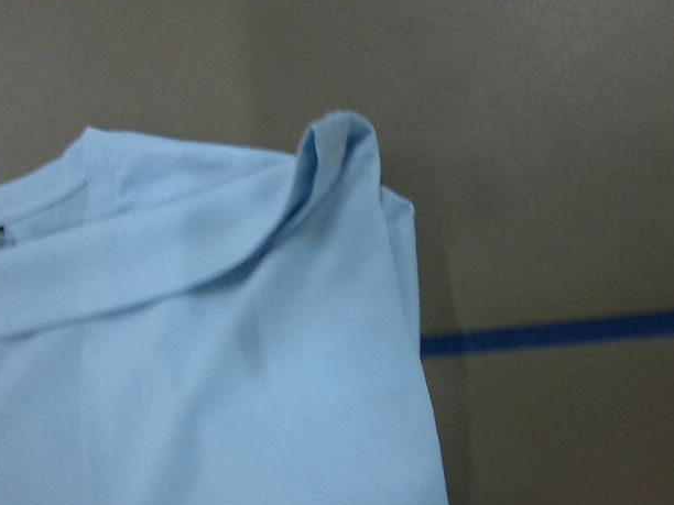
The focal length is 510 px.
Question: Need depth of pixel <643, 28> from the camera.
(A) 4.5 cm
(B) 9.5 cm
(C) 20.0 cm
(D) 42.2 cm
Answer: C

Question: How far away does pixel <194, 252> sit from the point where this was shot?
(A) 25.3 cm
(B) 7.1 cm
(C) 47.9 cm
(D) 13.4 cm
Answer: A

Question: For this image, determine the depth of pixel <74, 166>.
(A) 60.8 cm
(B) 28.3 cm
Answer: B

Question: How distant is pixel <245, 270> from pixel <643, 28>?
(A) 9.9 cm
(B) 19.6 cm
Answer: B

Question: How far does pixel <56, 448> lie from the point of view of this shot?
(A) 27.5 cm
(B) 56.2 cm
(C) 80.3 cm
(D) 39.3 cm
Answer: A

Question: What's the distance to pixel <171, 337> from the camera position?
(A) 12.5 cm
(B) 6.2 cm
(C) 3.0 cm
(D) 25.5 cm
Answer: D

